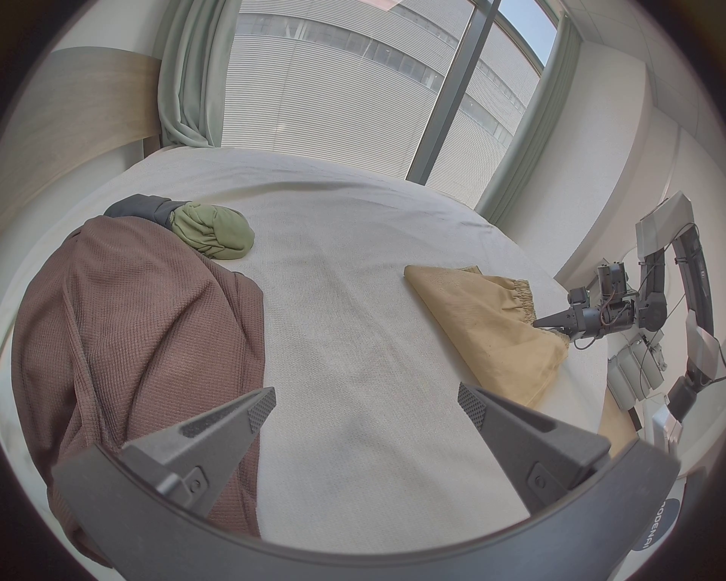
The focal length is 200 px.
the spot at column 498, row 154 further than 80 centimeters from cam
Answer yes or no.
yes
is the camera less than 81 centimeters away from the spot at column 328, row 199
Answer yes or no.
yes
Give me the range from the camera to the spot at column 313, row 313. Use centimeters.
Approximately 21.1 centimeters.
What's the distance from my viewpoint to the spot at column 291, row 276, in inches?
Depth: 9.4 inches.
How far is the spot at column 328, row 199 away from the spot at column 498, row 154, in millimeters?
approx 1757 millimeters
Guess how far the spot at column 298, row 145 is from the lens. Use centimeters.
About 95.1 centimeters.
